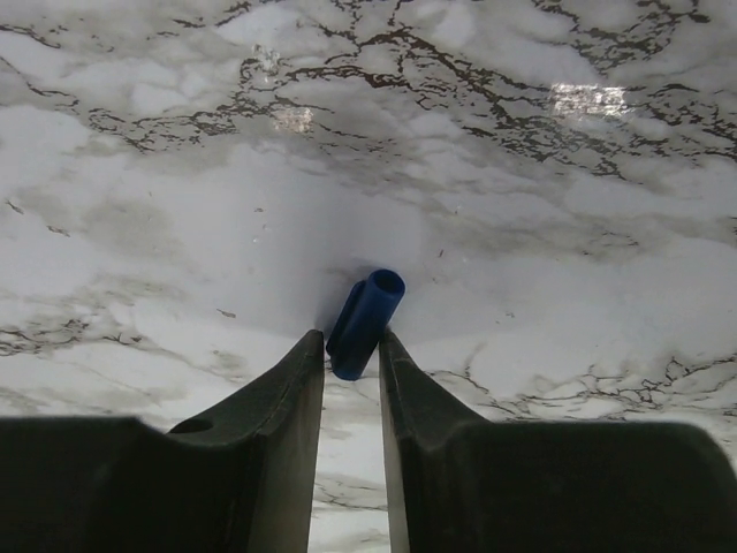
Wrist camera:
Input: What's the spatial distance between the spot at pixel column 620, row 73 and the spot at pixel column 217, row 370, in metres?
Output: Roughly 0.155 m.
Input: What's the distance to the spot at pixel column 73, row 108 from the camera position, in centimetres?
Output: Roughly 10.6 cm.
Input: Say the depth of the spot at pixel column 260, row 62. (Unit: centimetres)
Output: Roughly 9.6 cm.
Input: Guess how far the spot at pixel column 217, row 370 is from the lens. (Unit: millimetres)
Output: Roughly 171 mm.
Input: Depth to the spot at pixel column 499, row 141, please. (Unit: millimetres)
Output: Roughly 102 mm.
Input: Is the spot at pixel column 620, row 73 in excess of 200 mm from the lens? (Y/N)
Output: N.
